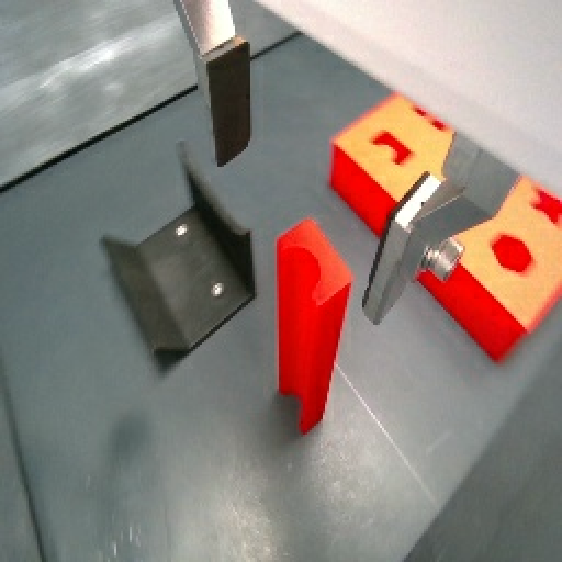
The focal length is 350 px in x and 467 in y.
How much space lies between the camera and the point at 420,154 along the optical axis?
14.38 inches

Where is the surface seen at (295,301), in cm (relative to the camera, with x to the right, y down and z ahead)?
(1.3, 0.9, 21.3)

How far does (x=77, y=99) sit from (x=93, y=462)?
1.169 ft

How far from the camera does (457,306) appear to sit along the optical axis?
32.3cm

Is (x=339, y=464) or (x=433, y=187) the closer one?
(x=433, y=187)

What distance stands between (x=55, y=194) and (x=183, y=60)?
8.95 inches

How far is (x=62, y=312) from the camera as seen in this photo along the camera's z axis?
34.7 centimetres

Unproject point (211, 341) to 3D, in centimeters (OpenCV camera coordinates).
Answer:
(-6.0, 4.2, 32.9)

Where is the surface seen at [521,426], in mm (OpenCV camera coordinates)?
(196, 86, 270)

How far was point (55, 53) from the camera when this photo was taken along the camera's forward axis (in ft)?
1.447

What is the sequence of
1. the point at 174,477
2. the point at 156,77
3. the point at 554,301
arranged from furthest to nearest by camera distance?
the point at 156,77
the point at 554,301
the point at 174,477

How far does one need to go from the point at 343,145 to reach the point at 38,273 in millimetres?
348

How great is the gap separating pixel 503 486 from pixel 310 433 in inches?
5.57

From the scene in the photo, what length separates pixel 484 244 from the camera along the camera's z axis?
0.310 metres

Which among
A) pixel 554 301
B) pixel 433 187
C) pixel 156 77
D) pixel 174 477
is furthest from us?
pixel 156 77

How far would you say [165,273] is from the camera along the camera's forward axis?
357 mm

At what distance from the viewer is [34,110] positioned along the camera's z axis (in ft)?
1.419

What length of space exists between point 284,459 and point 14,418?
239 mm

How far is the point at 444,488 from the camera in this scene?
267 mm

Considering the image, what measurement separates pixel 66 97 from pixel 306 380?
435 millimetres

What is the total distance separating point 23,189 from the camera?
430mm

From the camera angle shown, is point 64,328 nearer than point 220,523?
No

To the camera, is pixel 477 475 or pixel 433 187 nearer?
pixel 433 187
